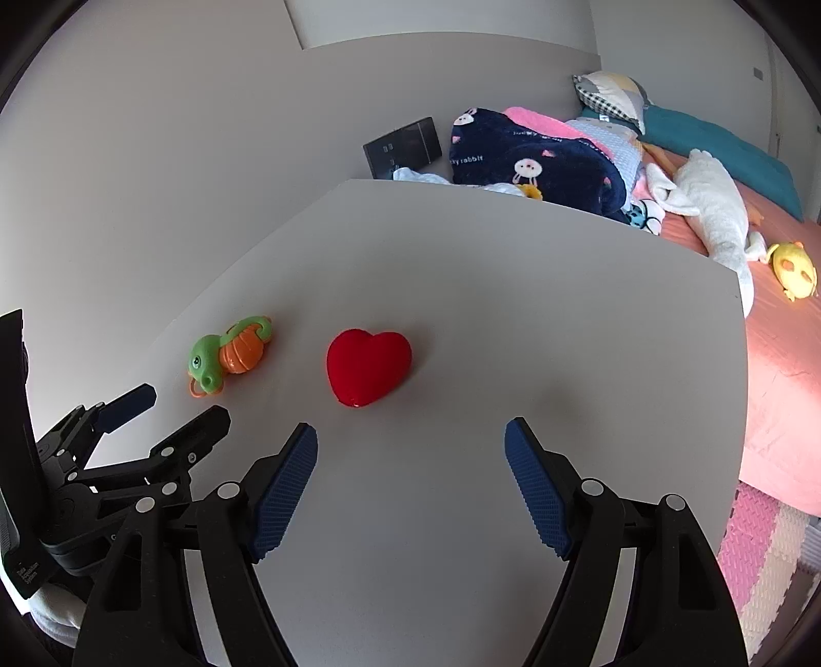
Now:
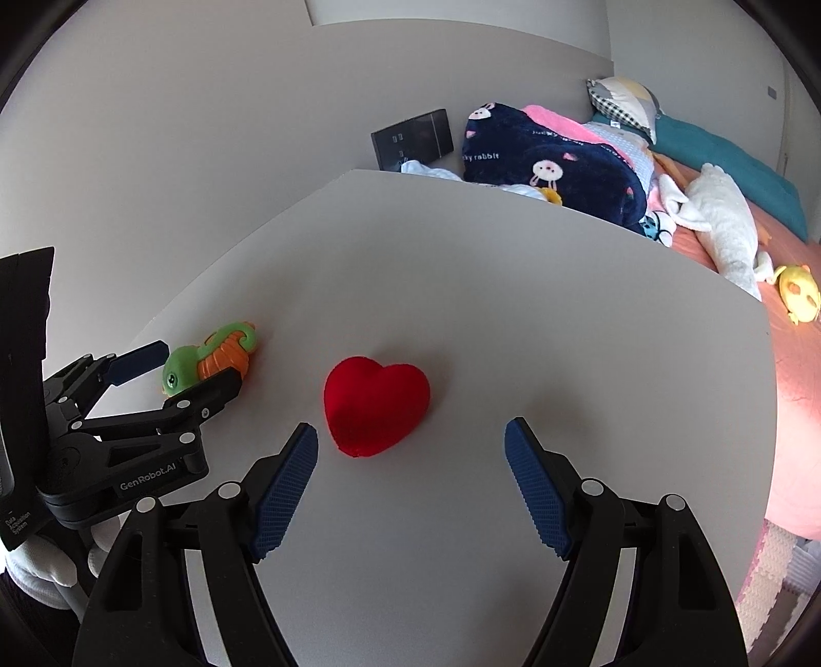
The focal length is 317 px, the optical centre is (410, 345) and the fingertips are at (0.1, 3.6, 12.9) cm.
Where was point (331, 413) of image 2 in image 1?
[336, 388]
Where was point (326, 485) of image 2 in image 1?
[326, 472]
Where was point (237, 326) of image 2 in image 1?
[255, 319]
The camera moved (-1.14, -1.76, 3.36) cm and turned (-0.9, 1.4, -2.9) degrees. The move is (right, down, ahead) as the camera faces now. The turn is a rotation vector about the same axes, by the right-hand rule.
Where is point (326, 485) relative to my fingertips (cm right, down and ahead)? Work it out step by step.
Match in image 1: (326, 472)
Lens distortion: too large to triangulate
Estimated depth ≈ 12.9 cm
Right of the camera ≈ -3.8 cm
Down from the camera ≈ 6.3 cm
From the fingertips = (right, down, depth) − fingertips = (-3.8, 6.3, 12.9) − (0.1, 3.6, 12.9) = (-3.9, 2.7, 0.0) cm
Between the fingers? no
